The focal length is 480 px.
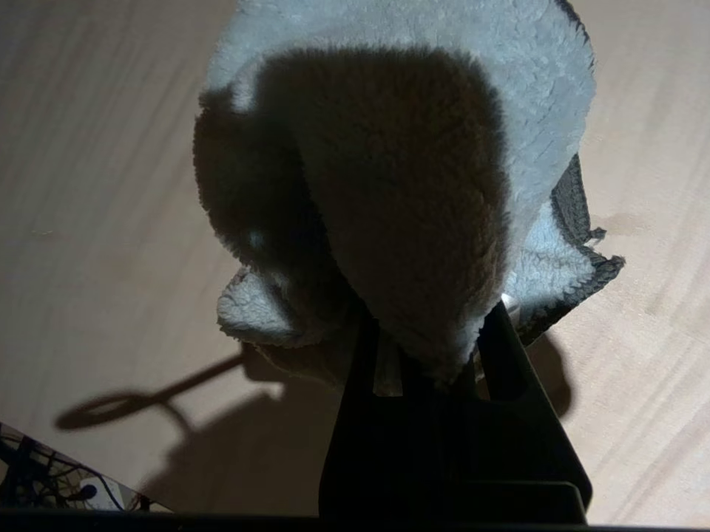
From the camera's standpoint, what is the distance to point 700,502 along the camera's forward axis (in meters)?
0.222

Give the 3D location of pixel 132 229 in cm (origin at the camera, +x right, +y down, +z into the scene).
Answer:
(-10.3, -1.7, 22.9)

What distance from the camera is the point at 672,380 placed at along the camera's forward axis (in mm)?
215

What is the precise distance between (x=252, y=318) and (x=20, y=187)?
7.10 inches

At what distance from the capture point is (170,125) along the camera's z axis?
0.725ft

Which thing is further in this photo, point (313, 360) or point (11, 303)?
point (11, 303)

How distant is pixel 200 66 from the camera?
21.6cm

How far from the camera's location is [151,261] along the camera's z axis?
230 millimetres

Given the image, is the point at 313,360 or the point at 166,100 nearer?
the point at 313,360

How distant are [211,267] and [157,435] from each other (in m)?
0.091

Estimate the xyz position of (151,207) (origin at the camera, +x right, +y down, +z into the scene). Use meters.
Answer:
(-0.093, -0.027, 0.227)

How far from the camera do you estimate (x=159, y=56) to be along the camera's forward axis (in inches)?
8.57

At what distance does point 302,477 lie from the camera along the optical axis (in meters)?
0.240

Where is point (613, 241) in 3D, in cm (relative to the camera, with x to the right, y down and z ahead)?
(11.7, -1.1, 20.9)

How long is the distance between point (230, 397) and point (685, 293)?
220 mm

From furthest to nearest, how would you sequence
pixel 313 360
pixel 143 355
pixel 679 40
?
pixel 143 355, pixel 679 40, pixel 313 360

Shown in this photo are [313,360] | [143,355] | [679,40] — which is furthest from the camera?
[143,355]

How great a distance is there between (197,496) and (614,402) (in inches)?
8.32

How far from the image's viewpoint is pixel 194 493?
24.7 cm

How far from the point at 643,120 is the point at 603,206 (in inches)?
1.58

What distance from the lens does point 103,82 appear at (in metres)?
0.222

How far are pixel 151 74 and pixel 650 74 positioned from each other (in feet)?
0.715

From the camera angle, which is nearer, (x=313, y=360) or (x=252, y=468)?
(x=313, y=360)
